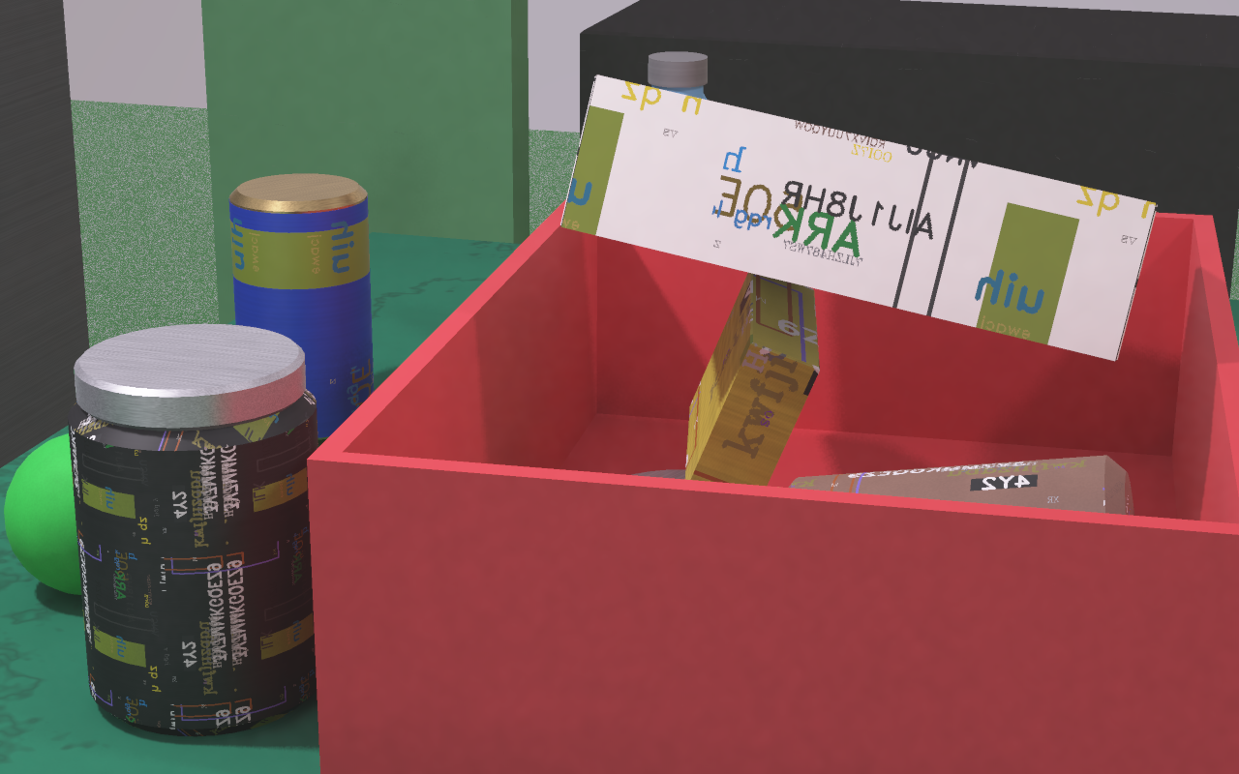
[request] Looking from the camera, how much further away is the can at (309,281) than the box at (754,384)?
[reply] 0.183 meters.
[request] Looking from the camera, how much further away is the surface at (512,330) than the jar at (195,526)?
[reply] 0.173 meters.
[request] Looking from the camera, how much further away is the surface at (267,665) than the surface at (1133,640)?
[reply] 0.110 meters.
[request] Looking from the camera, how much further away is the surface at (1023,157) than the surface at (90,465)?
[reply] 2.134 meters.
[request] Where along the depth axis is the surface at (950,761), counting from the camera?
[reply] 0.683 meters.
